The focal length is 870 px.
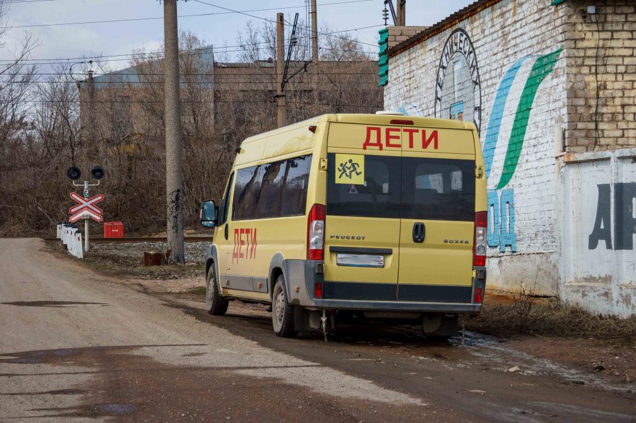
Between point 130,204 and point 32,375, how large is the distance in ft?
133

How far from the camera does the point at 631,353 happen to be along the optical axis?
9.59m

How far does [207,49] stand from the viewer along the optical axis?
58.3 metres

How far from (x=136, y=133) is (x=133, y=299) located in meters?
38.5

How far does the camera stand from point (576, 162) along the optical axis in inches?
506

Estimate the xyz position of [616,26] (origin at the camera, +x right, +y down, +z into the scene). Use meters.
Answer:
(4.77, -2.97, 13.92)

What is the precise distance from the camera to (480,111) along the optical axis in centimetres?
1753

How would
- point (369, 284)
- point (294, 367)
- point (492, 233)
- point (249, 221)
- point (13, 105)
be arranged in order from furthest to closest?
point (13, 105) → point (492, 233) → point (249, 221) → point (369, 284) → point (294, 367)

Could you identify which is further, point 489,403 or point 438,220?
point 438,220

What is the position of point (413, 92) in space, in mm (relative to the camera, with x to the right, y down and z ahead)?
(2348, -2945, 21438)

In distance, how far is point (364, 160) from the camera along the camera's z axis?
1002cm

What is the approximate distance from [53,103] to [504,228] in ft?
149

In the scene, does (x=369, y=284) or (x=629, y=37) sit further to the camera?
(x=629, y=37)

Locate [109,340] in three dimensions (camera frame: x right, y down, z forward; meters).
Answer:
(-2.41, 1.49, 10.02)

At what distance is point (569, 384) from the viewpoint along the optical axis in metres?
8.02

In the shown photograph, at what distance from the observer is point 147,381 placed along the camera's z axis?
24.8 ft

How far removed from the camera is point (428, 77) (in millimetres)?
20500

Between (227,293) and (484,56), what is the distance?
775 centimetres

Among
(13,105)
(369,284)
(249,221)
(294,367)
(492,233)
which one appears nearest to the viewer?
(294,367)

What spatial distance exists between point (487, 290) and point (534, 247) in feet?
7.08

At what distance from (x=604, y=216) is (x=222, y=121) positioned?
43.6 meters

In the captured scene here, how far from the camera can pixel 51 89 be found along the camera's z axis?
185ft

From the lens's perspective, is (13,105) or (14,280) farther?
(13,105)
